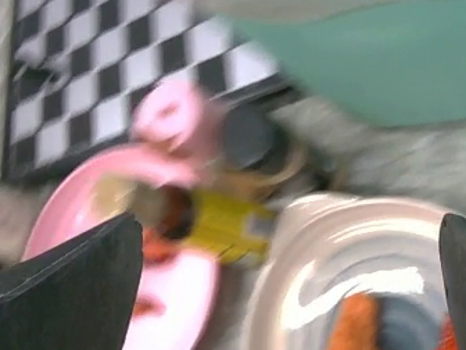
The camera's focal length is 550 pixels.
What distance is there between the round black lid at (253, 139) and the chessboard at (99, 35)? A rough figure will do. approx 29cm
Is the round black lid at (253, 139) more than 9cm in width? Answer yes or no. no
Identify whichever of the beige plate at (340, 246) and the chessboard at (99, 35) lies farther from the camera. The chessboard is farther.
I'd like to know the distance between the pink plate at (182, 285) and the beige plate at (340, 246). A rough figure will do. Just about 13cm.
